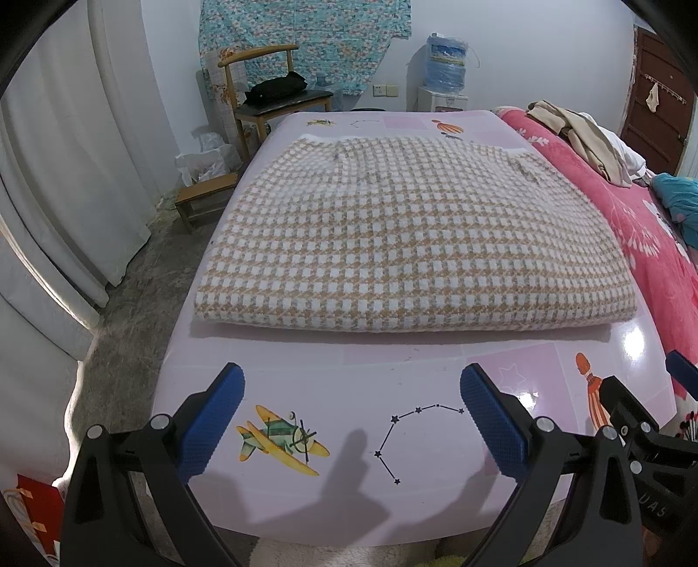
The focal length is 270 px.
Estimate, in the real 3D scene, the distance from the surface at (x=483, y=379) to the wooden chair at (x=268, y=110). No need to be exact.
120 cm
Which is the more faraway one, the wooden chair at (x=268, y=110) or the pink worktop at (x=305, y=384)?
The wooden chair
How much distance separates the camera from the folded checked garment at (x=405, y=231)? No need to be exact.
21 cm
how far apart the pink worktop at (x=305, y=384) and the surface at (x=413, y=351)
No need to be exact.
9 cm
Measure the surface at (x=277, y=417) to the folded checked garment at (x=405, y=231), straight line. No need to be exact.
18 cm
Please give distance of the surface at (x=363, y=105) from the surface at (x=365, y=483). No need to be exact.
194 cm
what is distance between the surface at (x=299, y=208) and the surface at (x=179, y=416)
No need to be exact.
22 cm
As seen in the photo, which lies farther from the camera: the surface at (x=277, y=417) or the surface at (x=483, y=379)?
The surface at (x=277, y=417)
